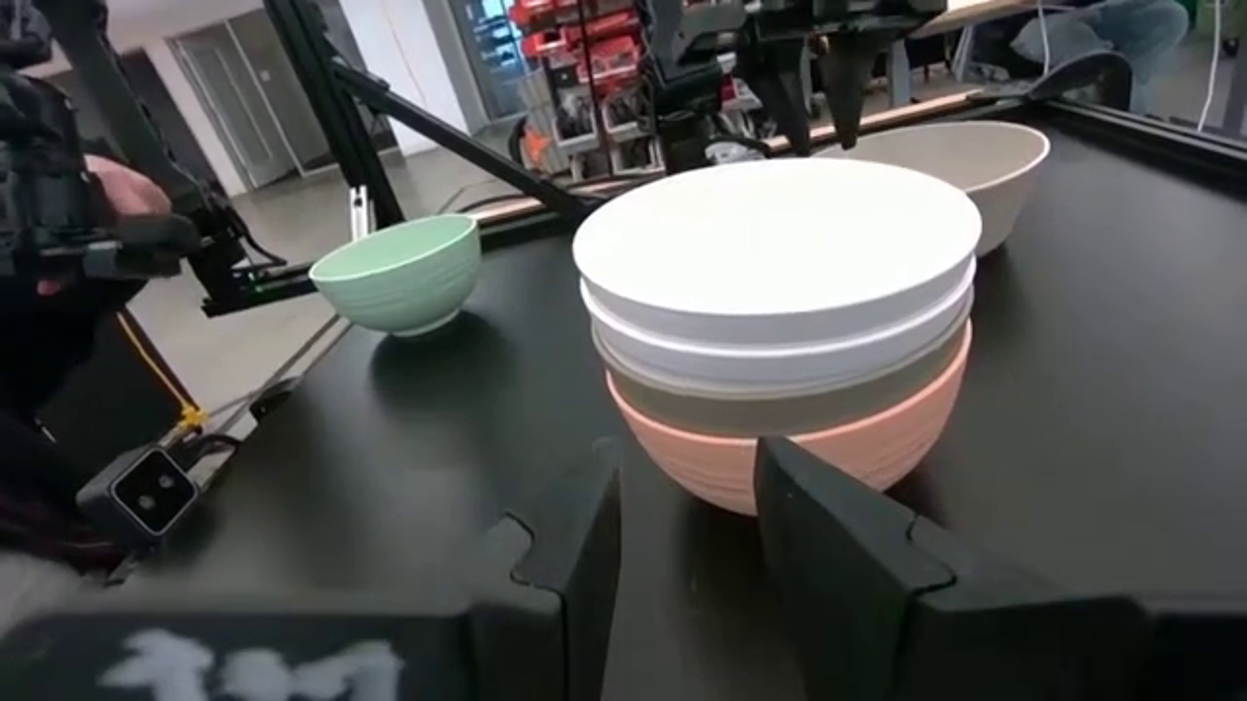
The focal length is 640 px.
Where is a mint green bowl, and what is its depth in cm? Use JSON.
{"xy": [396, 281], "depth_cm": 50.0}
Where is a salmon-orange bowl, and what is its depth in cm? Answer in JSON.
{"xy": [877, 446], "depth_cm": 20.3}
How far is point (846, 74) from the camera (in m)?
0.42
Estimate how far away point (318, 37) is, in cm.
64.1
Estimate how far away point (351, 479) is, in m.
0.40
